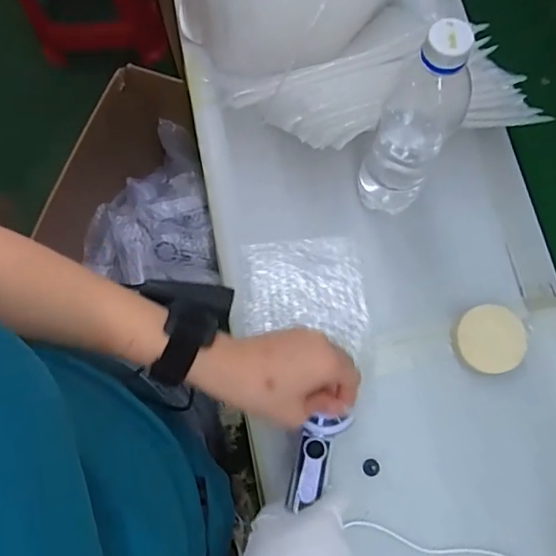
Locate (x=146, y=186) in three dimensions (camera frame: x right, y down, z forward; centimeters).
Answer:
(-28.4, -19.7, 109.6)

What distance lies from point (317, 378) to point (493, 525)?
0.237 metres

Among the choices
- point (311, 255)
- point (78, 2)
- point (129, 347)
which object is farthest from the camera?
point (78, 2)

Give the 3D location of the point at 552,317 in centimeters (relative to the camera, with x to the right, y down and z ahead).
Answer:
(27.1, 3.9, 50.2)

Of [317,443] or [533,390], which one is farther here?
[533,390]

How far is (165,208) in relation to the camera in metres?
1.035

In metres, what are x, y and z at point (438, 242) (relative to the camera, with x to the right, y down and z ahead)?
(0.168, -0.037, 0.530)

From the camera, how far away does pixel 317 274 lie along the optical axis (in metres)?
0.509

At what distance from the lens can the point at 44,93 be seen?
6.199 ft

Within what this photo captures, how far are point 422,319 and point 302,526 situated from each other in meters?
0.230

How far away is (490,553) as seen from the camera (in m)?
0.445

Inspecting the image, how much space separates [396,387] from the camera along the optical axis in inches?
19.66

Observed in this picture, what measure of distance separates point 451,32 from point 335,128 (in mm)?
151

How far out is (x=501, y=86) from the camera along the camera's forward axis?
0.485 m

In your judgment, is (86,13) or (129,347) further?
(86,13)

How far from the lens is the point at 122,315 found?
0.328m

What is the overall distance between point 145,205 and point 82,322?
2.479 feet

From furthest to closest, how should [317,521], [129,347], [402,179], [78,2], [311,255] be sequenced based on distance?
[78,2]
[311,255]
[402,179]
[317,521]
[129,347]

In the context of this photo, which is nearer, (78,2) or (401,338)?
(401,338)

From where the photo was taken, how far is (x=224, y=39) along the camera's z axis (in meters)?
0.543

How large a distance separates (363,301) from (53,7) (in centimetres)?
148.6

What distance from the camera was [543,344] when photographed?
1.614 feet

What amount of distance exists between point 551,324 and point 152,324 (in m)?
0.388
